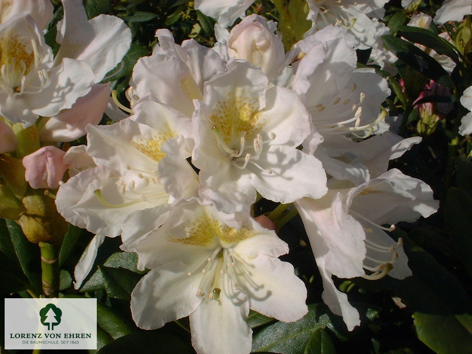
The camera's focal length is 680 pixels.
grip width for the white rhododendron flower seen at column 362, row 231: 0.064 meters
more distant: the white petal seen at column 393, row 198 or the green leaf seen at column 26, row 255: The green leaf
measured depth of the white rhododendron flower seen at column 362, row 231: 0.273 meters
